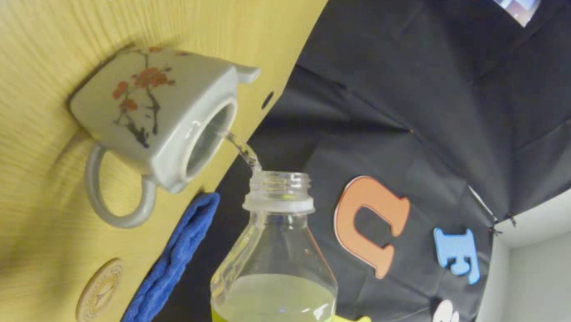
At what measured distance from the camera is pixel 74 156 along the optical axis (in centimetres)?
12.5

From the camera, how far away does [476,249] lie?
106.8 centimetres

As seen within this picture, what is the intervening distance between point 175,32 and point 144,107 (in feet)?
0.285

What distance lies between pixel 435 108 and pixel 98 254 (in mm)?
1144

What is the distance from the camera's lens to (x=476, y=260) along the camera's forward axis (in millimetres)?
1029

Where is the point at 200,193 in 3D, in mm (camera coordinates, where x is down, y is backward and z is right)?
(77, -560, -186)

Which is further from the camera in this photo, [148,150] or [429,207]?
[429,207]

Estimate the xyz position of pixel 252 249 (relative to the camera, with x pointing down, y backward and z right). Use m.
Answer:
(0.044, -0.110, -0.015)

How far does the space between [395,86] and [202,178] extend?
824mm

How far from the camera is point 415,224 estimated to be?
960 millimetres

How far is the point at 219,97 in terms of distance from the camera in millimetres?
112

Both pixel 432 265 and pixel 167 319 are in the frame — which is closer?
pixel 167 319

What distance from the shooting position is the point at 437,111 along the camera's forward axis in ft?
3.118

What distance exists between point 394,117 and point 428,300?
2.888 ft

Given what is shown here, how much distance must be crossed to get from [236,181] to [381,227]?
0.540 metres

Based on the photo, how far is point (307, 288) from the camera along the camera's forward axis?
0.100 metres

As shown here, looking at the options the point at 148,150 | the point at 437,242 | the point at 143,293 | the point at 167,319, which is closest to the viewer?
the point at 148,150

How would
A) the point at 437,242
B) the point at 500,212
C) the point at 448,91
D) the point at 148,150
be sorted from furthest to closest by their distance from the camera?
the point at 500,212 → the point at 437,242 → the point at 448,91 → the point at 148,150

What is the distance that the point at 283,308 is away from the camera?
0.091 meters

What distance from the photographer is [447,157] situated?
110.2 cm

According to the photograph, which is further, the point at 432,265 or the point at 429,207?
the point at 429,207

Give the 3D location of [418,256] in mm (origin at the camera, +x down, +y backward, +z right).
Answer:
(397, -894, 540)

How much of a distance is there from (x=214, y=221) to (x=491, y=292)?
1640 millimetres
